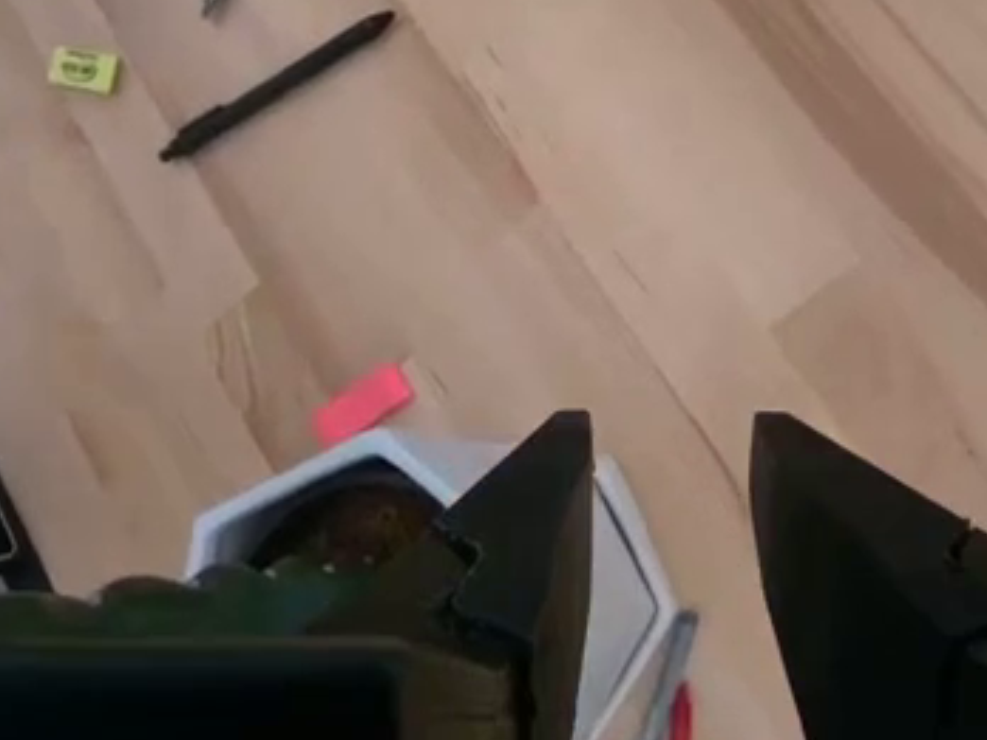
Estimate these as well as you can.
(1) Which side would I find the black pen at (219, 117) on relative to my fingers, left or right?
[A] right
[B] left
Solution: [B]
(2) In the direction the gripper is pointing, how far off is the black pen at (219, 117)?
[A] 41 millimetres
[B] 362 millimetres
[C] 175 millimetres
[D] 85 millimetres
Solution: [B]
